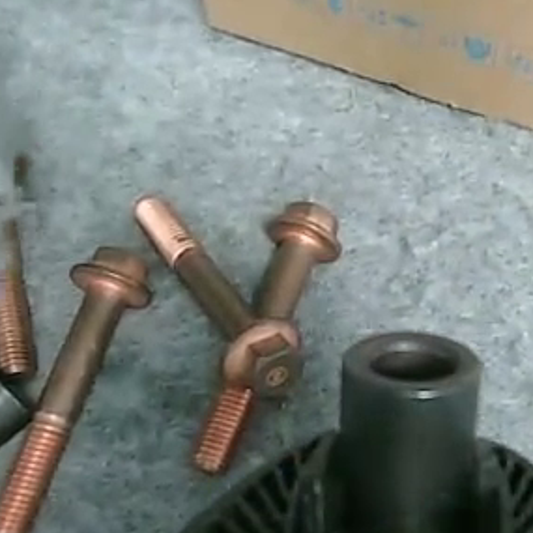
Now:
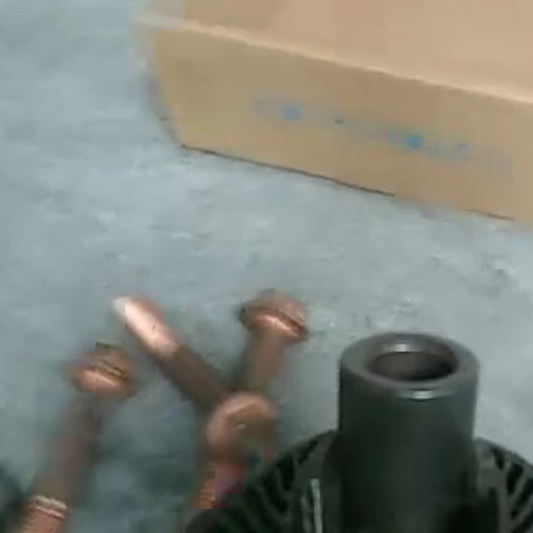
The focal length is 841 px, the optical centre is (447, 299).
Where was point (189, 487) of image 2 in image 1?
[203, 412]
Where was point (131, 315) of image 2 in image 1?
[149, 219]
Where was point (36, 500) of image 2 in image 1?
[37, 417]
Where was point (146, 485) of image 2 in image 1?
[157, 405]
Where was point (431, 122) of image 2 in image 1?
[494, 27]
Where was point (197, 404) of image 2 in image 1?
[215, 323]
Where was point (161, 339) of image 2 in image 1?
[179, 249]
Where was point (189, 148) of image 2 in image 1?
[220, 31]
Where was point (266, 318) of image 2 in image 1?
[296, 236]
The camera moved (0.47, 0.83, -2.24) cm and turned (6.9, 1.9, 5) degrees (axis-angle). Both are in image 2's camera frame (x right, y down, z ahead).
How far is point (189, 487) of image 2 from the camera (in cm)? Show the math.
Match in image 1: (203, 412)
Lens distortion: small
With the camera's turn undone = (203, 412) rotated by (-6.9, -1.9, -5) degrees = (181, 542)
Disparity in y = 542 - 487 = 55 px
Pixels from centre = 542 - 299 = 243 px
Depth = (focal length × move down - pixels from centre × move ahead) / disparity = (841 × 0.83 - 243 × (-2.24)) / 55 = (698.03 - (-544.32)) / 55 = 1242.35 / 55 = 22.6 cm
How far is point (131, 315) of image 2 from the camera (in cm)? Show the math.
Match in image 1: (149, 219)
Lens distortion: small
With the camera's turn undone = (149, 219) rotated by (-6.9, -1.9, -5) degrees = (116, 348)
Disparity in y = 348 - 315 = 33 px
Pixels from centre = 348 - 299 = 49 px
Depth = (focal length × move down - pixels from centre × move ahead) / disparity = (841 × 0.83 - 49 × (-2.24)) / 33 = (698.03 - (-109.76)) / 33 = 807.79 / 33 = 24.5 cm
